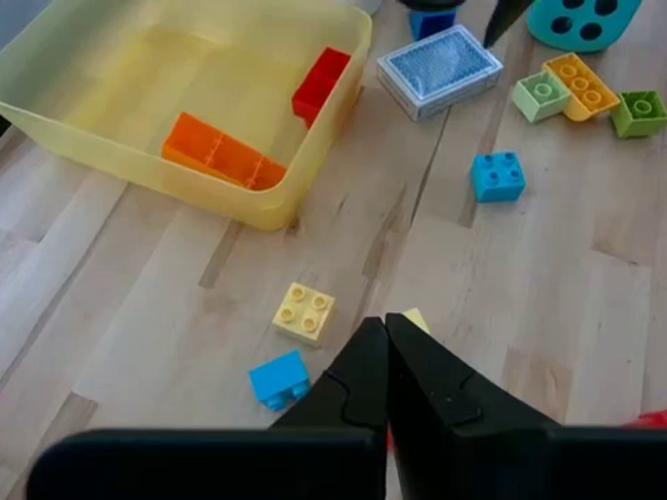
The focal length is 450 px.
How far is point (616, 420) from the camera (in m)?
0.281
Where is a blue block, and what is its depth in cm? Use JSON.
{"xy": [277, 381], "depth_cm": 26.4}
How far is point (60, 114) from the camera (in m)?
0.391
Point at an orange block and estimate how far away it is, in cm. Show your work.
Pixel: (221, 153)
Opposite edges: (215, 175), (234, 137)
Span in pixels = √((234 - 215)² + (175 - 137)²) = 42 px
Real span ≈ 3.1 cm
Depth = focal length × real span / span in pixels = 450 × 3.1 / 42 = 33.2 cm
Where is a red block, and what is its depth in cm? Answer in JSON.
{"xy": [320, 85], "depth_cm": 35.5}
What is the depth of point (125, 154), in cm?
31.2
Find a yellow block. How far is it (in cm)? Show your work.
Pixel: (305, 311)
Opposite edges: (294, 335), (312, 289)
Span in pixels = √((312 - 294)² + (335 - 289)²) = 49 px
Real span ≈ 3.2 cm
Depth = focal length × real span / span in pixels = 450 × 3.2 / 49 = 29.4 cm
